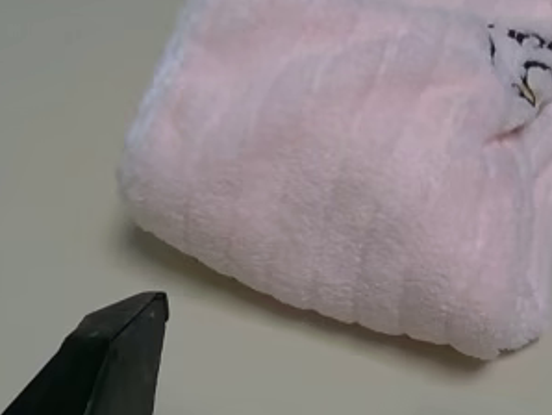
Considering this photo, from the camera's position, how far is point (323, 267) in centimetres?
19.5

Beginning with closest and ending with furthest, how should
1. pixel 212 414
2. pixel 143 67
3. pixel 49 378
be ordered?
pixel 49 378 < pixel 212 414 < pixel 143 67

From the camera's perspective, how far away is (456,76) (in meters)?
0.208

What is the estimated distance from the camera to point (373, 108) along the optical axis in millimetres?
200

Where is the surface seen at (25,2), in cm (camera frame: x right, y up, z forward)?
(-11.7, 9.5, 34.8)

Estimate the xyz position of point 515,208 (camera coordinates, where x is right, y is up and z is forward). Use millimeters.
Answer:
(66, 0, 197)

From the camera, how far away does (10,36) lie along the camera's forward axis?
32.6cm

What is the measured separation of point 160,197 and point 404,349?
0.080 metres

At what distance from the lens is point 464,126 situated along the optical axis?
201 mm

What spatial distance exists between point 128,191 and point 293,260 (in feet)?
0.170

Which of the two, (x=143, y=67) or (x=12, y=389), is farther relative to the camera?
(x=143, y=67)

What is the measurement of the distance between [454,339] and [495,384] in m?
0.017

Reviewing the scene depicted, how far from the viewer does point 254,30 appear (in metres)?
0.216

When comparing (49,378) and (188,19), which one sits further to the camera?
(188,19)

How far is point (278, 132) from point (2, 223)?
10.2 cm

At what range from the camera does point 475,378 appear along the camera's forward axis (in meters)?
0.192

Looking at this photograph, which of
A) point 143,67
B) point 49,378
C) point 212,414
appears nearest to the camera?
point 49,378

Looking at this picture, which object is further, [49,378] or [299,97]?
[299,97]

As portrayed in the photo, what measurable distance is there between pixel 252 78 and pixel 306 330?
0.073 m

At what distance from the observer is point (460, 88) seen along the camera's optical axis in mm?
207

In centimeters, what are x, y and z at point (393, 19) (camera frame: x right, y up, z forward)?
(3.6, 5.7, 22.2)

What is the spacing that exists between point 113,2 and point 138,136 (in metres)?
0.163

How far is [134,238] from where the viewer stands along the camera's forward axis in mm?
233
